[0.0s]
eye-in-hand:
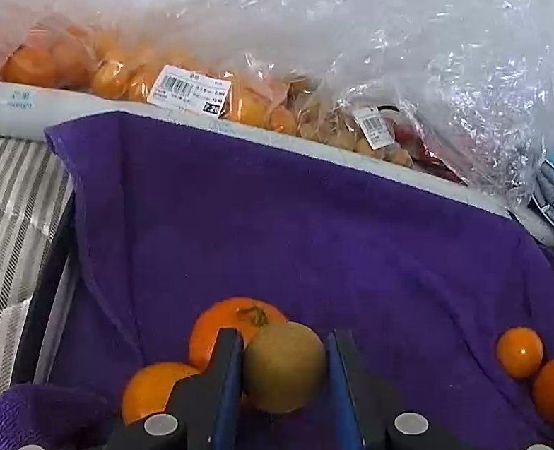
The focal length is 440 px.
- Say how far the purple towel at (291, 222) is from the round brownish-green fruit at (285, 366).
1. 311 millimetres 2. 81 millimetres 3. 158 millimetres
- 3
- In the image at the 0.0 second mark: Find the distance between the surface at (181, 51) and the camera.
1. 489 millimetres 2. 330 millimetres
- 2
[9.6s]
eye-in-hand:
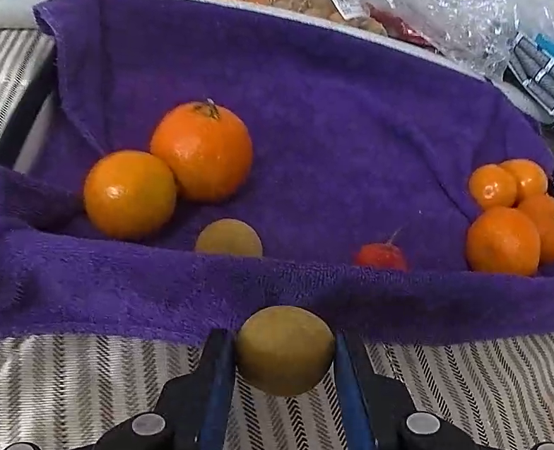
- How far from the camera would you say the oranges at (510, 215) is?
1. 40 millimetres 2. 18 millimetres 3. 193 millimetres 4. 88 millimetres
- 3
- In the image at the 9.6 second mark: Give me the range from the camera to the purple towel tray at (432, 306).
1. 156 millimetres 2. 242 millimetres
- 1
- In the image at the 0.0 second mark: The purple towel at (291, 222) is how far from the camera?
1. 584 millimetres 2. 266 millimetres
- 2
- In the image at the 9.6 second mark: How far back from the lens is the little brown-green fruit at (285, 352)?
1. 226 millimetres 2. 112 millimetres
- 2
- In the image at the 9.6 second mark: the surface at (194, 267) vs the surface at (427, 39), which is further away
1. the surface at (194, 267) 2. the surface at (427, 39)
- 2
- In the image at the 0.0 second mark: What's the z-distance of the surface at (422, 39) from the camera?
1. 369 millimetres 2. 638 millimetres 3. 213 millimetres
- 1
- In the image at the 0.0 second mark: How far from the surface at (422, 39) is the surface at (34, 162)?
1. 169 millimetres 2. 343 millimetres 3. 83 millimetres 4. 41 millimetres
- 2
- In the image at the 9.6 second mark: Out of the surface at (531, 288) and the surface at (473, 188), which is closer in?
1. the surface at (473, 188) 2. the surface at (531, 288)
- 2
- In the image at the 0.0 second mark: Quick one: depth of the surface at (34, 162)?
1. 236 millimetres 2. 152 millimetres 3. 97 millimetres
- 1
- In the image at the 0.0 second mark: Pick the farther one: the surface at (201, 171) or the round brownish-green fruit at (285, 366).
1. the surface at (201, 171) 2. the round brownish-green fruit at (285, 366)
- 1
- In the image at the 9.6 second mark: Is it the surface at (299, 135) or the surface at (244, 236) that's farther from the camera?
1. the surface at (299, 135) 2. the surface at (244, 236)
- 1
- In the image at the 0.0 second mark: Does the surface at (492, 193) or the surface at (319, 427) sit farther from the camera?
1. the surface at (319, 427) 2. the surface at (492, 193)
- 2
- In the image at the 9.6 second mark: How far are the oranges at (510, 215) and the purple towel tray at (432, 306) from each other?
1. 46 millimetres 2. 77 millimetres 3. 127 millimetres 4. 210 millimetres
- 2
